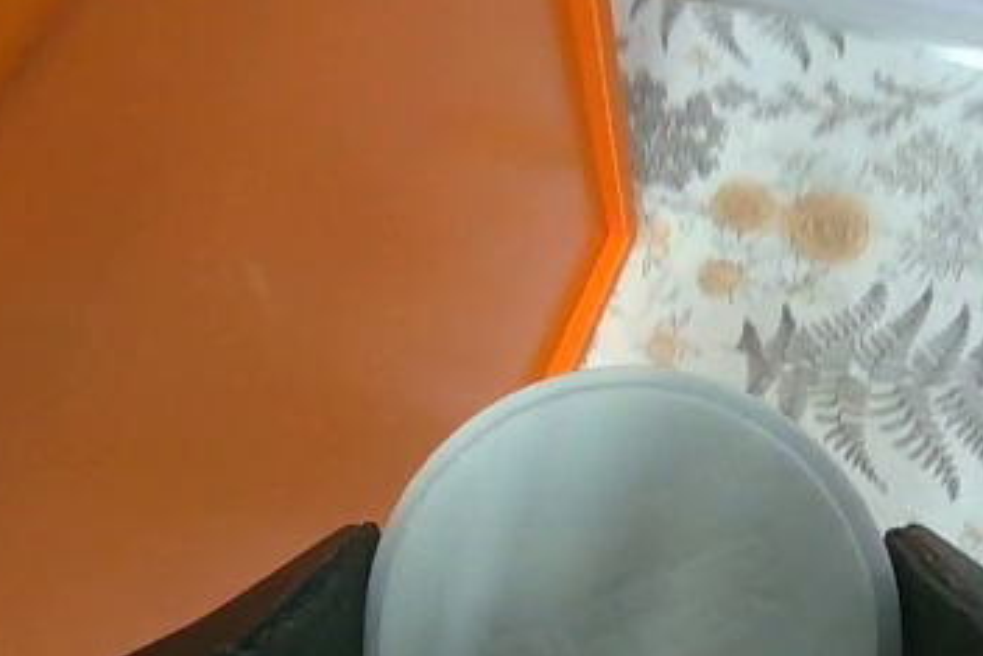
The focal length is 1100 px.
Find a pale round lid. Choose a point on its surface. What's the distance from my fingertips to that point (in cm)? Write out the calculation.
Where the fingertips would meet: pixel (633, 543), depth: about 14.9 cm
Pale round lid: pixel (638, 609), depth: about 12.5 cm
Ahead = object depth - fingertip depth = 12.5 - 14.9 = -2.4 cm
Right of the fingertips: about 0.1 cm
Down from the fingertips: about 0.5 cm
Distance = sqrt(ahead^2 + right^2 + down^2) = sqrt((-2.4)^2 + 0.1^2 + 0.5^2) = 2.5 cm
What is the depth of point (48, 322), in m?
0.176
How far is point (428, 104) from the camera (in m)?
0.283
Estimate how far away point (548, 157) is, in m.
0.387
